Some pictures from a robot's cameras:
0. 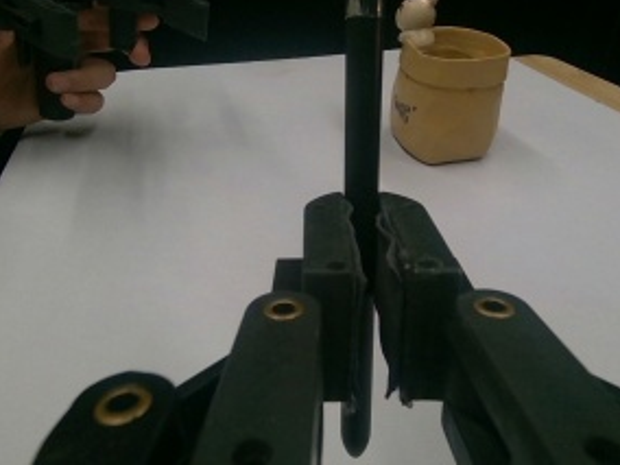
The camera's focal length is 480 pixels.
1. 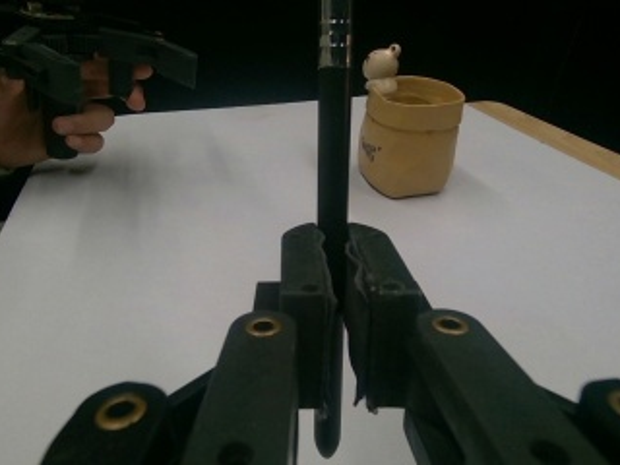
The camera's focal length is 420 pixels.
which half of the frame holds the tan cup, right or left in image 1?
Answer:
Right
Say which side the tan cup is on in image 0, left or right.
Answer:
Right
